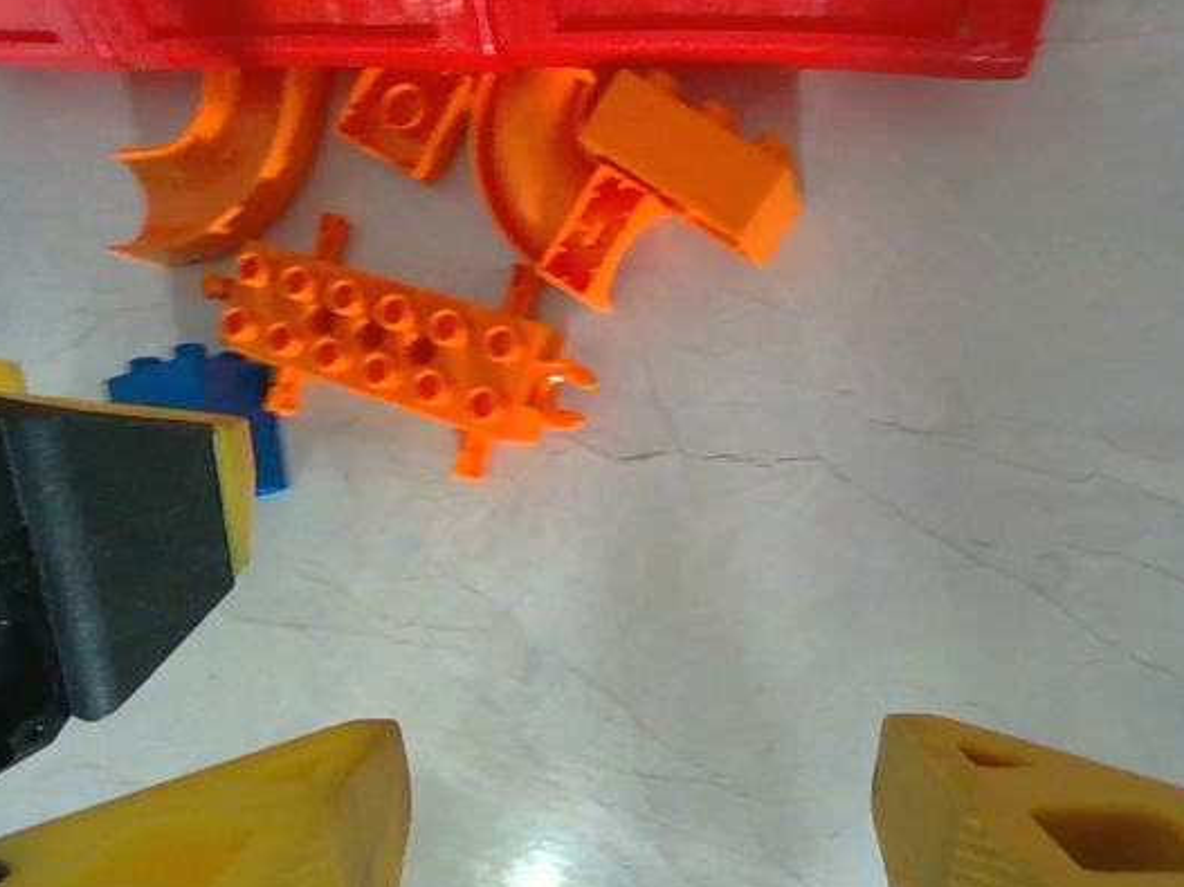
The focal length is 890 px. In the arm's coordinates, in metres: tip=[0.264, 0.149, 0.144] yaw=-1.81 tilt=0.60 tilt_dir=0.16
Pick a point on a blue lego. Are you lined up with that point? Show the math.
Blue lego: pixel (223, 385)
Spot straight below the gripper: (774, 616)
Gap right in the image: about -0.149 m
Gap up in the image: about 0.062 m
Image right, in the arm's axes = (cos(yaw), sin(yaw)) = (cos(-1.81), sin(-1.81)) = (-0.237, -0.972)
Image up, in the arm's axes = (-sin(yaw), cos(yaw)) = (0.972, -0.237)
Move = gap right * image right + gap up * image up = -0.149 * (-0.237, -0.972) + 0.062 * (0.972, -0.237) = (0.096, 0.130) m
New position = tip + move = (0.264, 0.149) + (0.096, 0.130) = (0.360, 0.279) m
Length of the move = sqrt(0.096^2 + 0.130^2) = 0.162 m
Lined up (within 0.02 m)? 0.162 >= 0.02, so no
